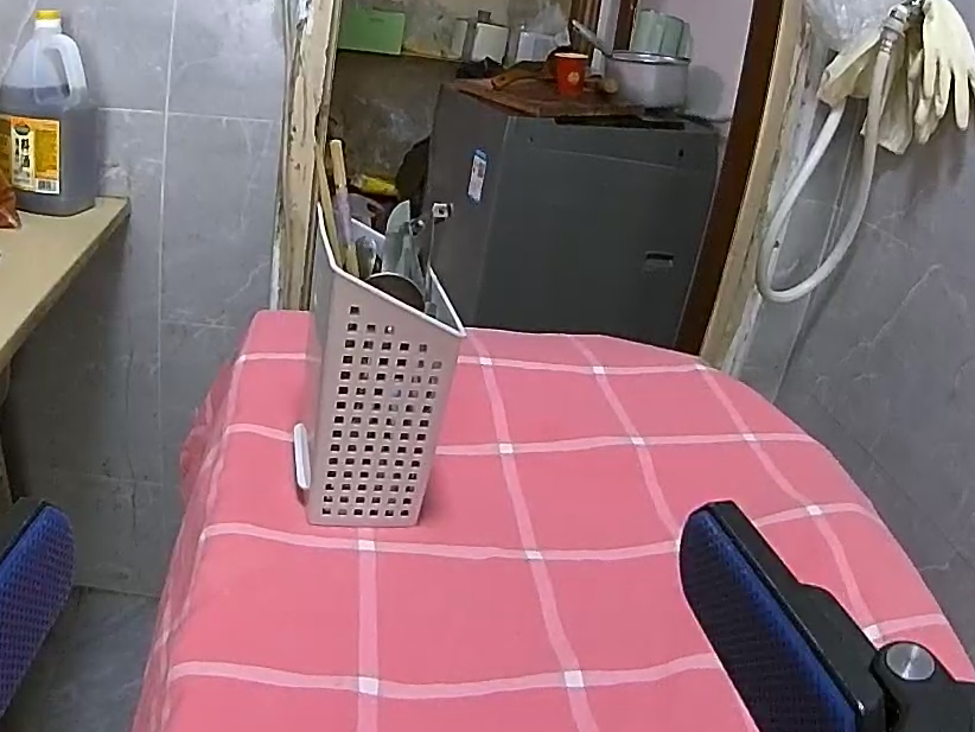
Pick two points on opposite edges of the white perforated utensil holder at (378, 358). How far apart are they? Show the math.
Actual span ≈ 7.7 cm
Opposite edges: (309, 369), (449, 384)
Span in the image = sqrt((449 - 309)^2 + (384 - 369)^2) = 141 px
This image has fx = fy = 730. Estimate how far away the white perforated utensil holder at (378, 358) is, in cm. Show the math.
Distance = focal length * actual span / span in the image = 730 * 7.7 / 141 = 39.9 cm
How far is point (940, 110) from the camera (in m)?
0.695
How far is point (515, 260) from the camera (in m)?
1.392
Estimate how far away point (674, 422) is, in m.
0.541
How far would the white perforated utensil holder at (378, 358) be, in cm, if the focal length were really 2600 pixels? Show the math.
Distance = focal length * actual span / span in the image = 2600 * 7.7 / 141 = 142.0 cm
